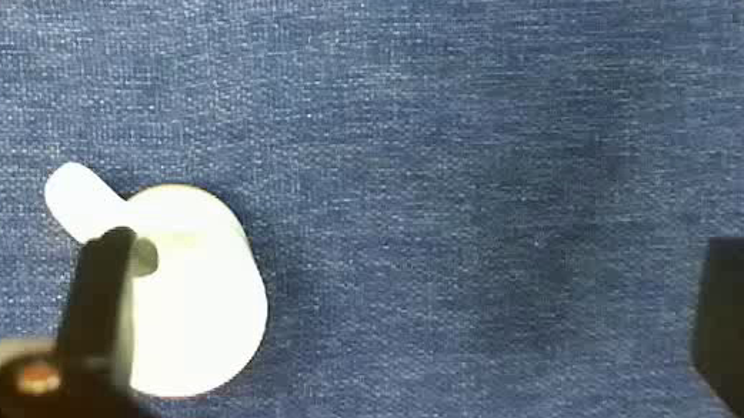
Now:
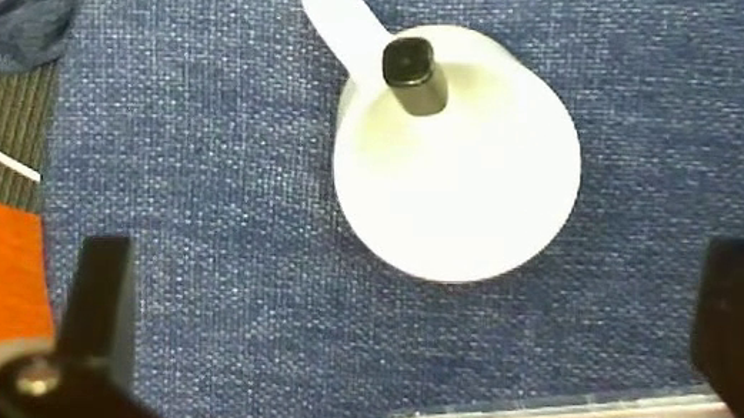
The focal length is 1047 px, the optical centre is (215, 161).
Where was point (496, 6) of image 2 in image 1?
[210, 161]
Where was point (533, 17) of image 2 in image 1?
[239, 166]
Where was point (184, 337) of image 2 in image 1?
out of view
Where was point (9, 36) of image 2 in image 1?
out of view
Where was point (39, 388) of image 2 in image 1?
on the gripper
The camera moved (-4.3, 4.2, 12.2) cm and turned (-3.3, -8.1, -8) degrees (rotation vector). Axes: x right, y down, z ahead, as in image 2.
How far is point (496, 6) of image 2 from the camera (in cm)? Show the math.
Match in image 1: (210, 161)
Lens distortion: small
Without the rotation = (210, 161) rotated by (3.3, 8.1, 8) degrees = (363, 110)
Shift in x = 363 - 496 = -133 px
Pixels from centre = 363 - 215 = 148 px
Depth = (focal length * move right - pixels from centre * move ahead) / shift = (1047 * (-4.3) - 148 * 12.2) / (-133) = (-4502.1 - 1805.6) / (-133) = -6307.7 / (-133) = 47.4 cm
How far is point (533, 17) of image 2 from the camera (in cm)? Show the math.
Match in image 1: (239, 166)
Lens distortion: small
Without the rotation = (239, 166) rotated by (3.3, 8.1, 8) degrees = (392, 119)
Shift in x = 392 - 533 = -141 px
Pixels from centre = 392 - 215 = 177 px
Depth = (focal length * move right - pixels from centre * move ahead) / shift = (1047 * (-4.3) - 177 * 12.2) / (-141) = (-4502.1 - 2159.4) / (-141) = -6661.5 / (-141) = 47.2 cm
